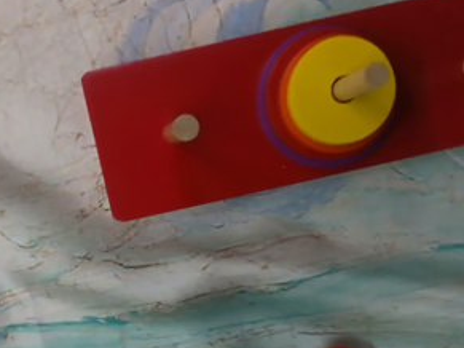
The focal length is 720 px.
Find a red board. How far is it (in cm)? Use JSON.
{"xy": [455, 110], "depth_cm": 28.3}
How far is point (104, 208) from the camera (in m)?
0.29
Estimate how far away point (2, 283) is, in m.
0.29
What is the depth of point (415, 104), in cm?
28.3
